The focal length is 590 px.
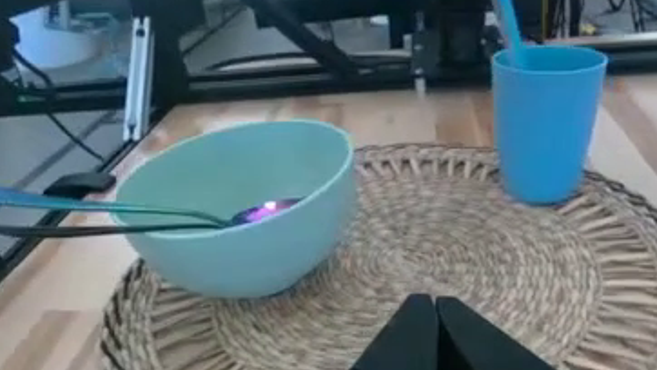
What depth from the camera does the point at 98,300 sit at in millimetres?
407

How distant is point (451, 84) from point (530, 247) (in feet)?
1.200

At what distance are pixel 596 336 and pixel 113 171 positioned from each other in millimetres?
482

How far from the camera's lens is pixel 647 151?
0.500m

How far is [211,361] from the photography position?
1.097ft

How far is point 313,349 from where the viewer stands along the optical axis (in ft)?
1.074

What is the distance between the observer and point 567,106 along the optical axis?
0.387 meters

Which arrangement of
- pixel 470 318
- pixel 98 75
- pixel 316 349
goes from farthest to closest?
1. pixel 98 75
2. pixel 316 349
3. pixel 470 318

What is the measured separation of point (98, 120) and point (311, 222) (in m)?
0.543

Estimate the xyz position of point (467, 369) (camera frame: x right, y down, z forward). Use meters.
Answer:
(0.018, 0.024, 0.075)

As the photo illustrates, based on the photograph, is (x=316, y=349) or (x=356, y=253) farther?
(x=356, y=253)

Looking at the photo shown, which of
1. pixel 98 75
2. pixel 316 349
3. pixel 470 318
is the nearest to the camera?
pixel 470 318

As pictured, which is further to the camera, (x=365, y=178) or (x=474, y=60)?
(x=474, y=60)

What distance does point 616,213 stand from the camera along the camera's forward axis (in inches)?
16.08

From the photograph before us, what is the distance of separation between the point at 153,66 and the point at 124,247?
323mm

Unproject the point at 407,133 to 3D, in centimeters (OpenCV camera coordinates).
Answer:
(8.2, -5.2, 60.0)

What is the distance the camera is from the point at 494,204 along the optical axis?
1.448 feet

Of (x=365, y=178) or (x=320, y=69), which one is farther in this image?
(x=320, y=69)

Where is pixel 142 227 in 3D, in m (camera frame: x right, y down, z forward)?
(-0.097, 0.023, 0.317)

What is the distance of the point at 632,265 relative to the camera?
355 millimetres

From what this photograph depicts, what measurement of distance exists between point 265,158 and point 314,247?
12.1 centimetres

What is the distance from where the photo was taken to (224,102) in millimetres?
766

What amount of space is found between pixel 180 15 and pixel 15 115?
0.256m
